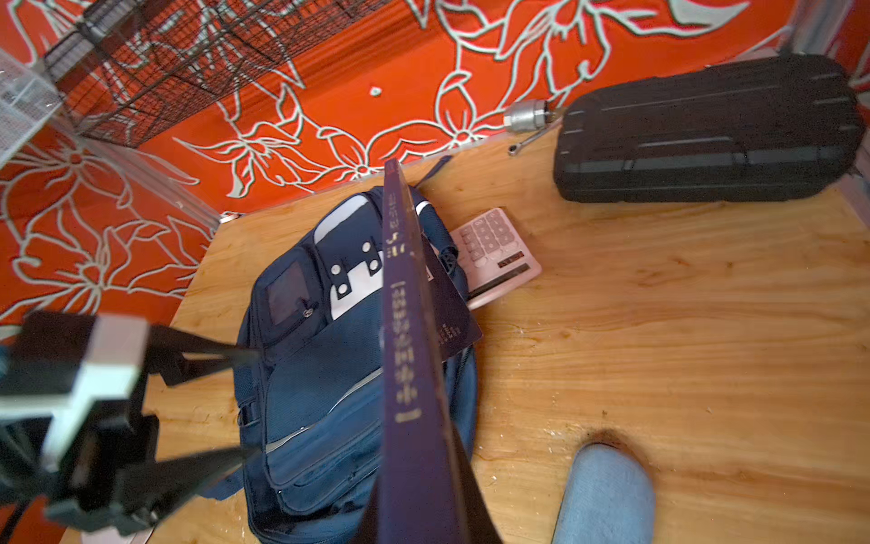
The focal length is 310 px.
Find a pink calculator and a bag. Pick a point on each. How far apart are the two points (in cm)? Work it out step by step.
Pink calculator: pixel (496, 261), depth ≈ 39.4 cm
Bag: pixel (753, 129), depth ≈ 29.1 cm
Gap across the image ≈ 25.1 cm
Depth gap = 39.4 - 29.1 = 10.3 cm
Distance = √(gap across the image² + depth gap²) = √(25.1² + 10.3²) = 27.1 cm
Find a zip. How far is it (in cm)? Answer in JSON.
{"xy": [358, 386], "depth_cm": 33.4}
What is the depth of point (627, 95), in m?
0.373
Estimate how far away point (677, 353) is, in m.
0.290
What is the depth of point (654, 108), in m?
0.348
